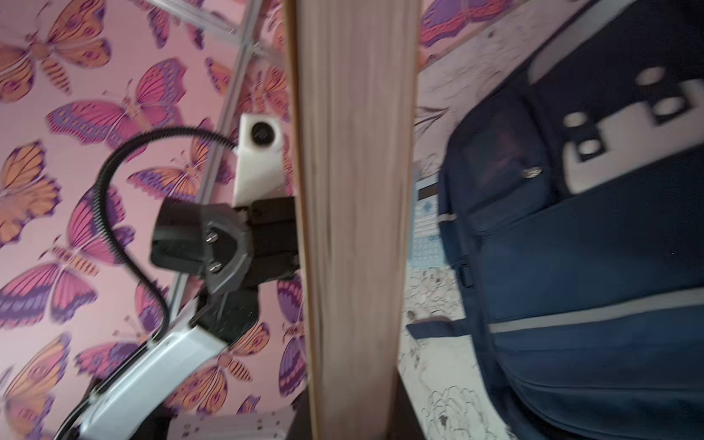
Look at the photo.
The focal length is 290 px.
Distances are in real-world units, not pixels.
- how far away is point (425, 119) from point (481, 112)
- 21.6 centimeters.
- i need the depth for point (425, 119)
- 62.8 centimeters.
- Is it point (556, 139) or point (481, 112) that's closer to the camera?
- Point (556, 139).
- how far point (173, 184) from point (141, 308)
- 27.9 centimeters.
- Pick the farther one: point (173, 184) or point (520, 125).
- Point (173, 184).
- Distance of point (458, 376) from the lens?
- 42.8 centimeters.
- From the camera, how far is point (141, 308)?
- 67.5 centimeters.
